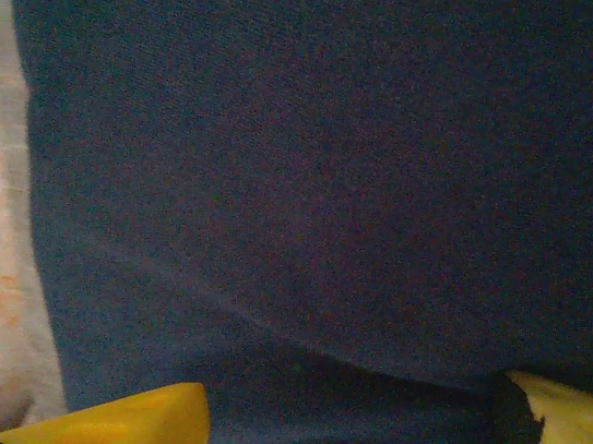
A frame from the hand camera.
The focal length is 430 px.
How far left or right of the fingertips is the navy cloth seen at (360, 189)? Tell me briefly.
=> About 0.2cm right.
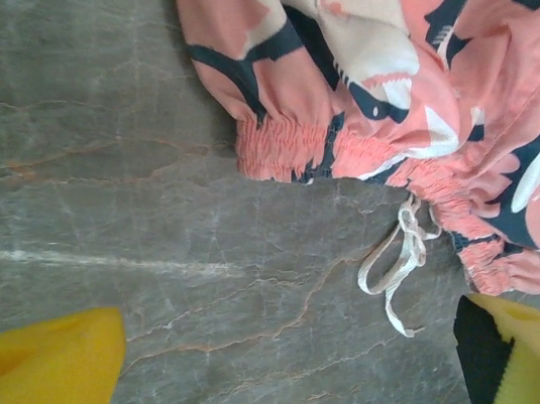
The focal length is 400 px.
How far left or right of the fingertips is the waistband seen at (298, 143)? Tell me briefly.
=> About 0.4cm right.
